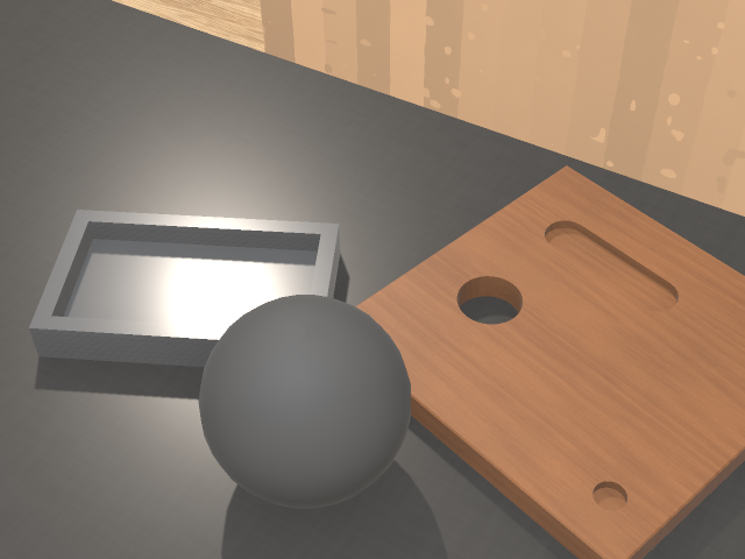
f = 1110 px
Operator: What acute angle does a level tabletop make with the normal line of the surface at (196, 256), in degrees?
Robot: Approx. 90°
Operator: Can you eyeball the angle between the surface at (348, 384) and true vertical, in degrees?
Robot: Approx. 54°
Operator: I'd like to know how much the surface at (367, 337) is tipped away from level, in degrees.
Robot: Approx. 36°
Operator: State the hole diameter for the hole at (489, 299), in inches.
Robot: Approx. 0.8 inches
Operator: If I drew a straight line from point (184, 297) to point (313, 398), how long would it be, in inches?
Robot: Approx. 4.0 inches
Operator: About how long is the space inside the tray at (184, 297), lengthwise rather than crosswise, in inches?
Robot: Approx. 3.1 inches
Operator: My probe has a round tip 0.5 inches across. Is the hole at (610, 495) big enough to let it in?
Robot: No
